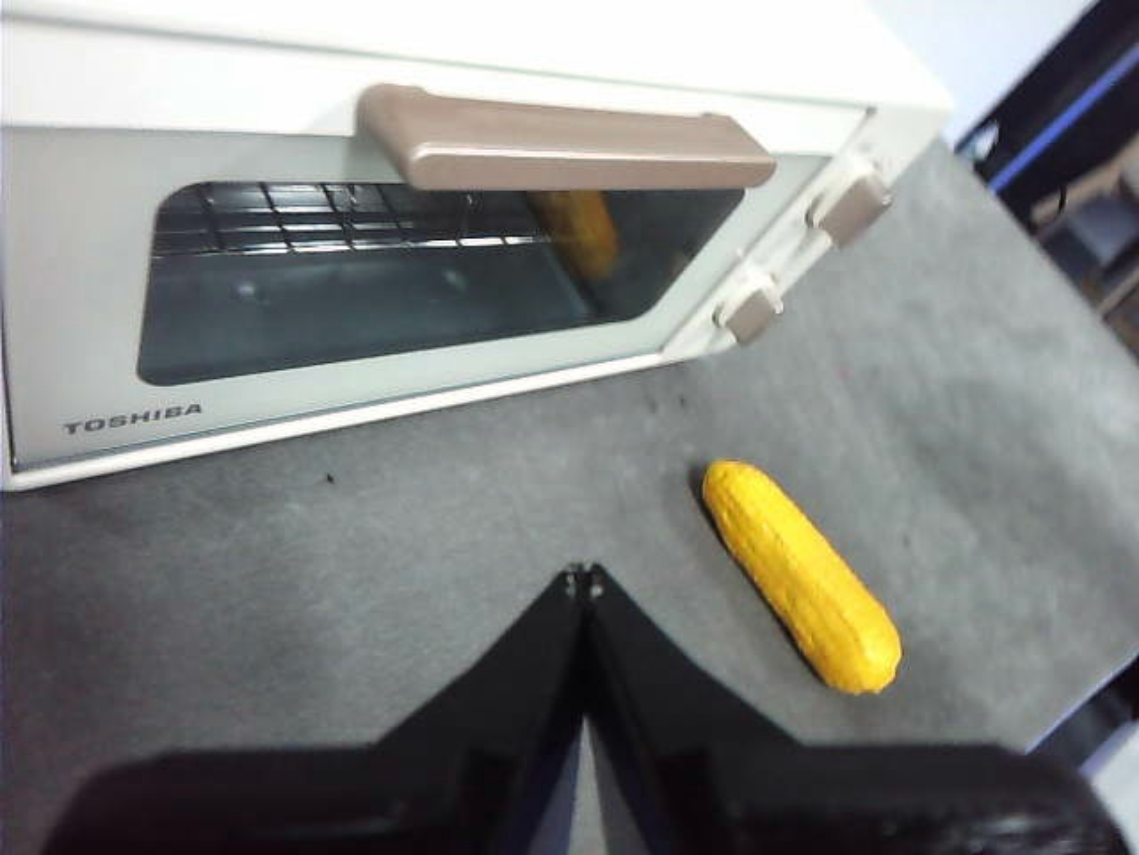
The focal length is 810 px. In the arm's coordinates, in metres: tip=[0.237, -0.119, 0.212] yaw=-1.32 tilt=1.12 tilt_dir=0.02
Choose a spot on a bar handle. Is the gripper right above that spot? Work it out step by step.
Bar handle: pixel (566, 145)
Where the gripper would land: below the image
Offset right in the image ≈ -0.004 m
Offset up in the image ≈ 0.138 m
Image right, in the arm's axes = (cos(yaw), sin(yaw)) = (cos(-1.32), sin(-1.32)) = (0.248, -0.969)
Image up, in the arm's axes = (-sin(yaw), cos(yaw)) = (0.969, 0.248)
Move = offset right * image right + offset up * image up = -0.004 * (0.248, -0.969) + 0.138 * (0.969, 0.248) = (0.133, 0.038) m
Goal = tip + move = (0.237, -0.119) + (0.133, 0.038) = (0.370, -0.081) m
Length of the move = sqrt(0.133^2 + 0.038^2) = 0.138 m
Lined up (within 0.02 m)? 0.138 >= 0.02, so no
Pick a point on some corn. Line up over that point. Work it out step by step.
Corn: pixel (799, 574)
Where the gripper would land: below the image
Offset right in the image ≈ 0.198 m
Offset up in the image ≈ 0.149 m
Image right, in the arm's axes = (cos(yaw), sin(yaw)) = (cos(-1.32), sin(-1.32)) = (0.248, -0.969)
Image up, in the arm's axes = (-sin(yaw), cos(yaw)) = (0.969, 0.248)
Move = offset right * image right + offset up * image up = 0.198 * (0.248, -0.969) + 0.149 * (0.969, 0.248) = (0.193, -0.155) m
Goal = tip + move = (0.237, -0.119) + (0.193, -0.155) = (0.430, -0.274) m
Length of the move = sqrt(0.193^2 + (-0.155)^2) = 0.248 m
Lined up before the move (within 0.02 m)? 0.248 >= 0.02, so no
